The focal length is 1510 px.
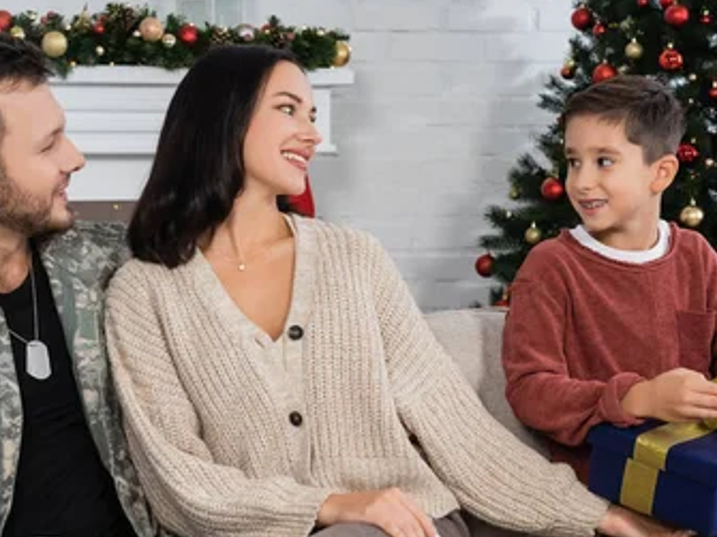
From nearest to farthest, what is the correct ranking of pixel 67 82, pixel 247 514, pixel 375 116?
pixel 247 514 → pixel 67 82 → pixel 375 116

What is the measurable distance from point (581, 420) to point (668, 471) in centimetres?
20

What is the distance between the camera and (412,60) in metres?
4.60

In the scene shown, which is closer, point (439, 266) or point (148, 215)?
point (148, 215)

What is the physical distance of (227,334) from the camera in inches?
86.6

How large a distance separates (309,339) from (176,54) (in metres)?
1.85

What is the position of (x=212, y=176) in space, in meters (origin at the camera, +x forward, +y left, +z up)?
(2.30, 0.22, 0.14)

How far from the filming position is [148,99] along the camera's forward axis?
3.99 m

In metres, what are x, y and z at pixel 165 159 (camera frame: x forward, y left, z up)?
(2.34, 0.30, 0.17)

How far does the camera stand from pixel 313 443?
221 centimetres

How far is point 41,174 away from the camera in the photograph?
2160 mm

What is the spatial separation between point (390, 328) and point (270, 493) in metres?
0.35

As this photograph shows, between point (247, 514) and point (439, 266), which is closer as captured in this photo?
point (247, 514)

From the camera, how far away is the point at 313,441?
2.21 m

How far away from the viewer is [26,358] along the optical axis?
2126 millimetres

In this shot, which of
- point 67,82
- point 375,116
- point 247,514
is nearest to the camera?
point 247,514

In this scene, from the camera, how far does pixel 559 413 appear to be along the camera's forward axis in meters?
2.25

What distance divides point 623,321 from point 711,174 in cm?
126

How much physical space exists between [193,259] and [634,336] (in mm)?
691

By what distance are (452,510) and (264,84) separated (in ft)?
2.30

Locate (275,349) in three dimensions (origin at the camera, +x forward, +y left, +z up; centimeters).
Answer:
(222, 12, -12)

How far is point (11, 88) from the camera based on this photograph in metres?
2.17
